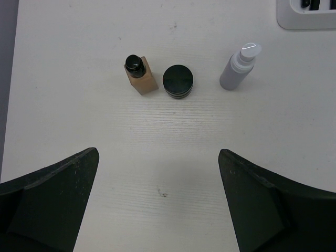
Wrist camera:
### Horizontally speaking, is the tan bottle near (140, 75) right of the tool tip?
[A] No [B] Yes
A

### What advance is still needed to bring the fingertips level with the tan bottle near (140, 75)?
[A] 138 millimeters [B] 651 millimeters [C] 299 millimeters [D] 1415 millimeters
A

